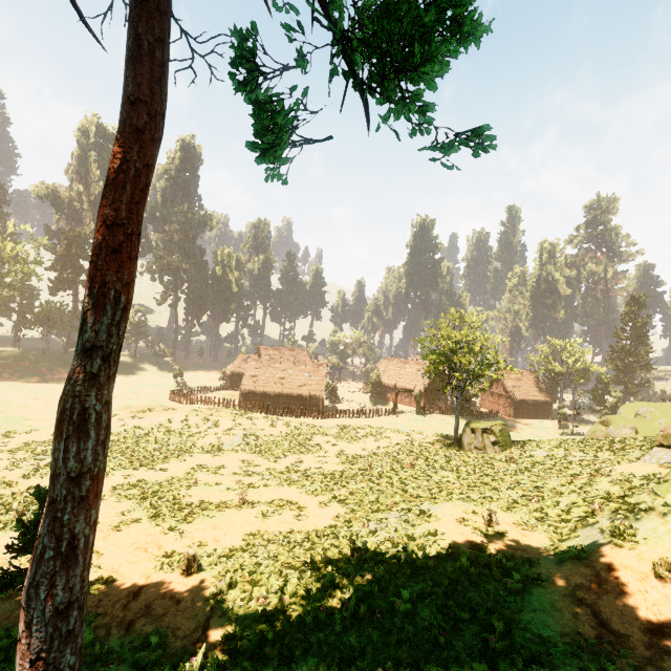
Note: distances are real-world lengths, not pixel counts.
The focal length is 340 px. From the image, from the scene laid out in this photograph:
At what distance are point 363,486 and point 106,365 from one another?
16563mm

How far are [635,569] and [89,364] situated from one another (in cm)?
1305

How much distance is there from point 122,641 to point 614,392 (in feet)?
228

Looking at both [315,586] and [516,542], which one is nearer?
[315,586]

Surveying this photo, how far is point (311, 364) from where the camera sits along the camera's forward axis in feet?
175

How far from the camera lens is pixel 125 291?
495 cm

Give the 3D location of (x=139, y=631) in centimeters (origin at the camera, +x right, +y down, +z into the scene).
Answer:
(-520, 787, 891)

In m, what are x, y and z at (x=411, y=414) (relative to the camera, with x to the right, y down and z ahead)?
(10.75, 11.19, 47.44)

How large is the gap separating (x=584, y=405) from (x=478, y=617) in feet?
289

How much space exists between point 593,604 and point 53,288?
7974 centimetres

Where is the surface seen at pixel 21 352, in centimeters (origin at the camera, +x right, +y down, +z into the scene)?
(-5560, 306, 5941)

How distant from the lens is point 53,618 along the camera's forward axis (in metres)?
4.50

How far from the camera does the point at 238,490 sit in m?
19.2

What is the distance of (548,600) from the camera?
840 centimetres

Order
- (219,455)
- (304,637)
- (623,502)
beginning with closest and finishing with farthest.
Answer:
(304,637) → (623,502) → (219,455)

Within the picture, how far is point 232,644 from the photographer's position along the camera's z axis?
8.28 metres

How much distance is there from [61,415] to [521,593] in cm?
1115

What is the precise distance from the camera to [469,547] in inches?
448

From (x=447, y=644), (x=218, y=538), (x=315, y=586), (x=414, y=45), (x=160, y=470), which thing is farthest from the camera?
(x=160, y=470)

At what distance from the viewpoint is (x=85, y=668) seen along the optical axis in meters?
7.60

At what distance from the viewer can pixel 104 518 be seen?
15469 millimetres

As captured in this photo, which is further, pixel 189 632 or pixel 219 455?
pixel 219 455
